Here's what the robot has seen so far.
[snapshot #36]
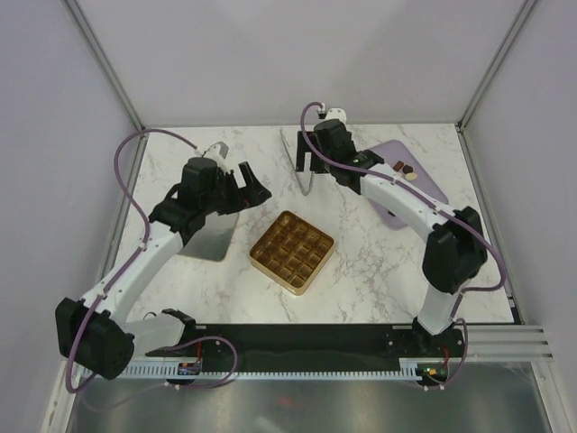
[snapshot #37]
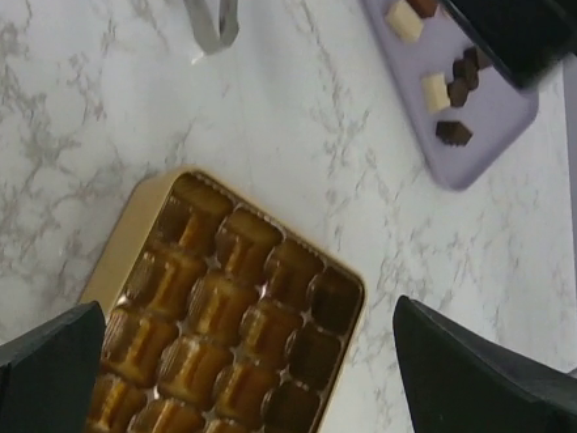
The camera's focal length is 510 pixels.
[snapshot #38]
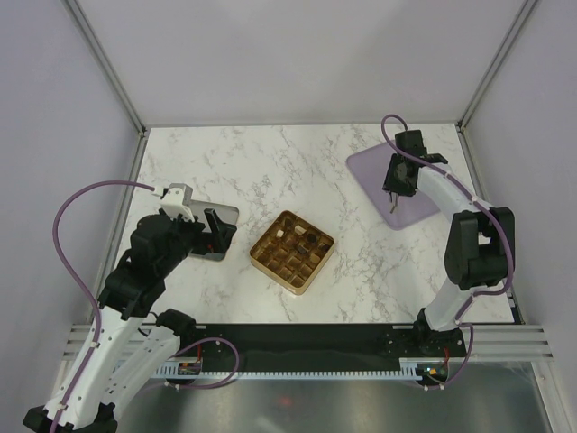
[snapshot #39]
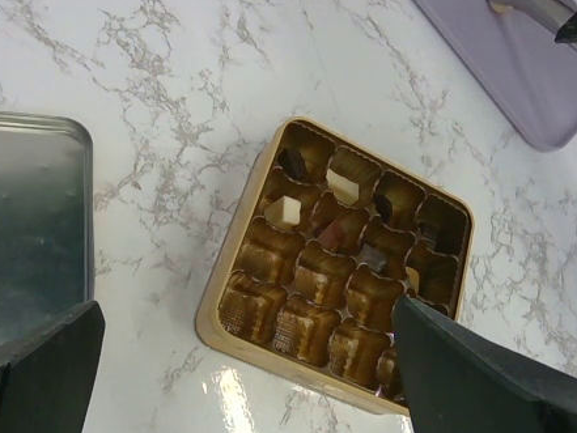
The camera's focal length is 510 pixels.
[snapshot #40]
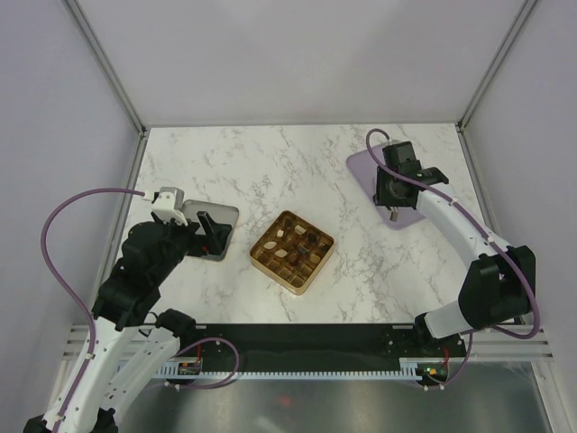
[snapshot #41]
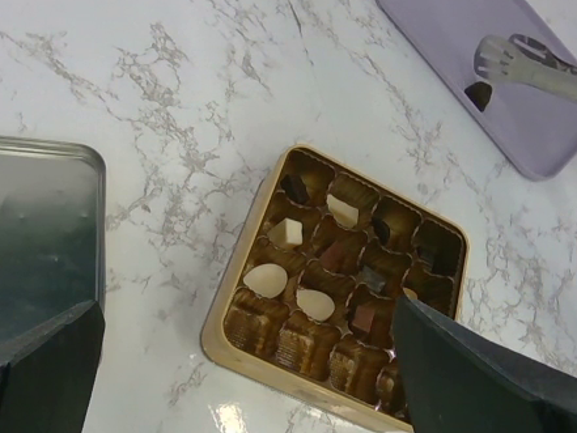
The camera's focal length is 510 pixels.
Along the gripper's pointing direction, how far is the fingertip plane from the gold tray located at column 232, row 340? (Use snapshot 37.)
90 mm
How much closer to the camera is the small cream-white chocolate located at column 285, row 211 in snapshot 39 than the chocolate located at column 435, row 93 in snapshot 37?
114 mm
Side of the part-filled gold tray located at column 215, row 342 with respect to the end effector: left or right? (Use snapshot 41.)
left
